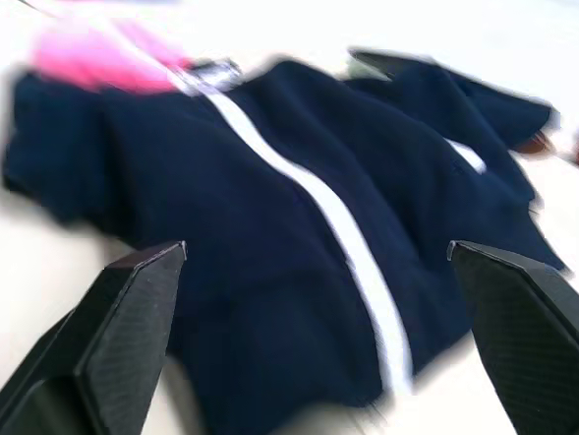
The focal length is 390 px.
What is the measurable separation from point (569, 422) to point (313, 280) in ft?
0.30

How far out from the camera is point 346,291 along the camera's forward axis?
5.74 inches

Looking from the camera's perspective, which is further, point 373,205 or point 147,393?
point 373,205

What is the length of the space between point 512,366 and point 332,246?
0.09 metres

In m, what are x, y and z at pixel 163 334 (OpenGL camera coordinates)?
(-0.028, -0.026, -0.087)

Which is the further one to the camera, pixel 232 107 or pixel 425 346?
pixel 232 107

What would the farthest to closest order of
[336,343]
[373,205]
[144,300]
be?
[373,205]
[336,343]
[144,300]

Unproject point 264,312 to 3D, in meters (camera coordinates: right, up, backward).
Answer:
(-0.009, -0.033, -0.137)

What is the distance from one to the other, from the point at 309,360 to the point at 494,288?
0.222 ft

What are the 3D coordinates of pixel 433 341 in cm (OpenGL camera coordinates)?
(6.1, -5.3, -16.4)

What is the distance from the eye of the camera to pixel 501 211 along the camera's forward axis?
215 millimetres

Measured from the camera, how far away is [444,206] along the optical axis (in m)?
0.21

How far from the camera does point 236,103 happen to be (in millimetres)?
240

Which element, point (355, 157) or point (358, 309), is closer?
point (358, 309)

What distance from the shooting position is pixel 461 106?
26.3 cm

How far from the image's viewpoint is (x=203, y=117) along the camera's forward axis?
0.21 metres

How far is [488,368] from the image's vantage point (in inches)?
3.29

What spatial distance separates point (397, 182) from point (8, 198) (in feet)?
0.70

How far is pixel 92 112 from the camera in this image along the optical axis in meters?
0.21

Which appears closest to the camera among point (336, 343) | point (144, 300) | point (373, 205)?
point (144, 300)

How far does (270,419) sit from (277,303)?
0.124 ft

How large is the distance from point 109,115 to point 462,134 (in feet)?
0.70

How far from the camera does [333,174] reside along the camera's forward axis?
0.645 feet
